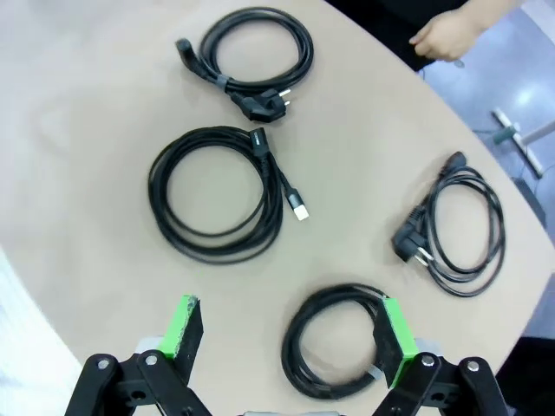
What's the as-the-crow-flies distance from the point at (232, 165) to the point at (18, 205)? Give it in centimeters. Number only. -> 30.6
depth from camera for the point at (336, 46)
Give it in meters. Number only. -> 0.389
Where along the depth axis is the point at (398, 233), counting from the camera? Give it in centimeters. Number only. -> 33.8
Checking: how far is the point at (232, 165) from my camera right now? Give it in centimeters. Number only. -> 35.1
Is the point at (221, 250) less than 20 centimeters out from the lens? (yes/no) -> no
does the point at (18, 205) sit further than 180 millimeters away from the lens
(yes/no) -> yes
